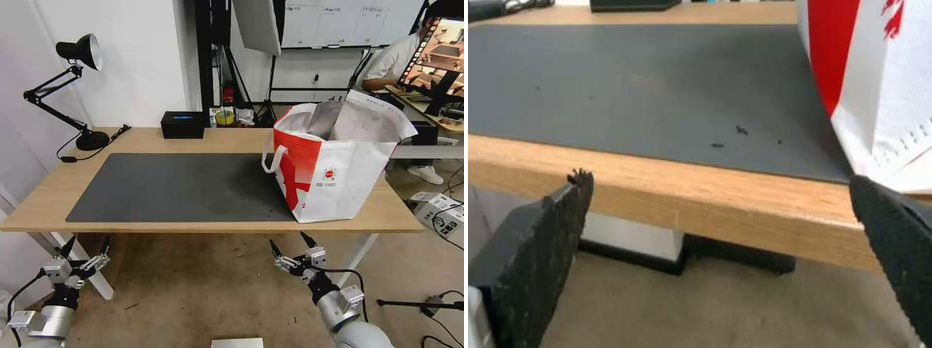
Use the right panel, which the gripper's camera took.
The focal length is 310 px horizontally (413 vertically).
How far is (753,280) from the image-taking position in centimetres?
131.7

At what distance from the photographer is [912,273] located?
92mm

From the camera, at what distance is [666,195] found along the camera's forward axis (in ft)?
0.706

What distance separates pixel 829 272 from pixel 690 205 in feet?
4.177

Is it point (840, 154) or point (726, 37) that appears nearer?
point (840, 154)

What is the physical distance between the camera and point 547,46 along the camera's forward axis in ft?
1.839

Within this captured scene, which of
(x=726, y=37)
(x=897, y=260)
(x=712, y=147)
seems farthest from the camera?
(x=726, y=37)

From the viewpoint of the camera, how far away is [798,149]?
0.240 metres

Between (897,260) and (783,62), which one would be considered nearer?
(897,260)

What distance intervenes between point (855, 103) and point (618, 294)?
1.275m

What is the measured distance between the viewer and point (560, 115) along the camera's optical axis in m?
0.331

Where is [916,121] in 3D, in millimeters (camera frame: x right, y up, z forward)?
(123, 22, 175)

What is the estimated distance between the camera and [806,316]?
1.182 metres

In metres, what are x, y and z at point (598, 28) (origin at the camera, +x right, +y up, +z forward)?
(-0.206, 0.224, 0.640)

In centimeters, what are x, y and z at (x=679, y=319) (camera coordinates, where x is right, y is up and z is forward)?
(-7.6, -42.8, 121.1)

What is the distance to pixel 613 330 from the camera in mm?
1202

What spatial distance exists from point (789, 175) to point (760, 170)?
2.1 cm

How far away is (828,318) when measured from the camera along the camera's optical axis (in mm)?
1173

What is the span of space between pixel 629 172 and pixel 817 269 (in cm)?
126.6

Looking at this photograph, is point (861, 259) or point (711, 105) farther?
point (711, 105)

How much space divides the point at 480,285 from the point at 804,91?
31.1cm

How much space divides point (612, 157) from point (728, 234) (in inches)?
4.32

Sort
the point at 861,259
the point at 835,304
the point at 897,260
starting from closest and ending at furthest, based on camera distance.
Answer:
the point at 897,260, the point at 861,259, the point at 835,304
